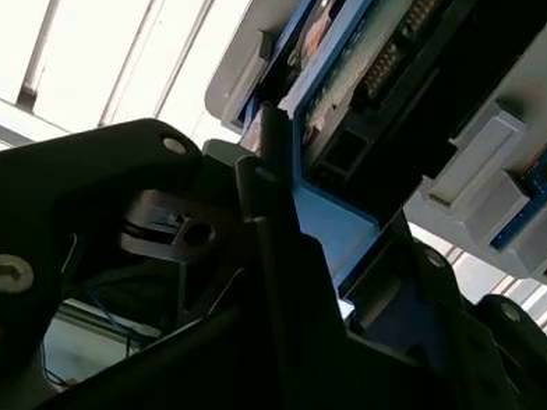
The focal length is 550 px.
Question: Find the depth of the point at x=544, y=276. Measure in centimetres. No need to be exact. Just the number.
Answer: 28

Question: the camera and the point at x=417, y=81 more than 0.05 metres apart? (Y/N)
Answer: Y

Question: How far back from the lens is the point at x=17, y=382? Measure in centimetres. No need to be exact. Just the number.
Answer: 7

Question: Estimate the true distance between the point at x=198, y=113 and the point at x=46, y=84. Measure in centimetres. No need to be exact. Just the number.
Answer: 7

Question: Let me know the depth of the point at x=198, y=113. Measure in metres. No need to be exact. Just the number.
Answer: 0.27

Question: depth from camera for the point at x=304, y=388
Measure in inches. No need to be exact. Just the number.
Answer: 3

